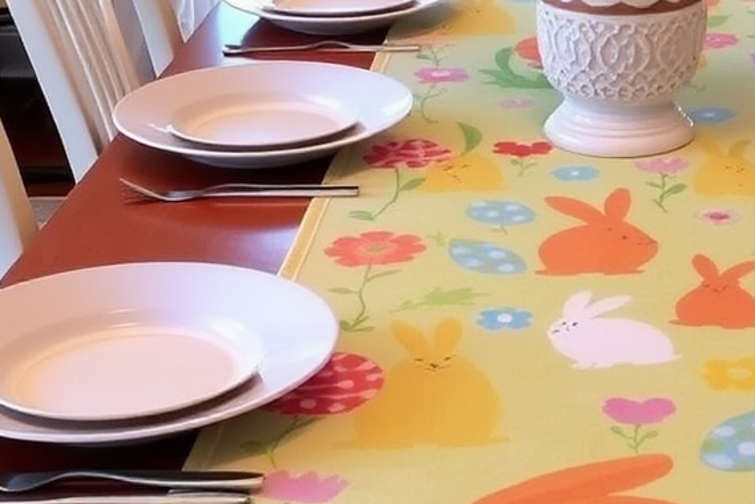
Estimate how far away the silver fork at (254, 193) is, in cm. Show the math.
Edges: (128, 191), (358, 194)
Physical span ~ 20.2 cm
Span in pixels = sqrt((358 - 128)**2 + (194 - 191)**2) = 230 px
Focal length ~ 1920 px
Distance from the camera = focal length * physical span / span in pixels = 1920 * 20.2 / 230 = 168.6 cm
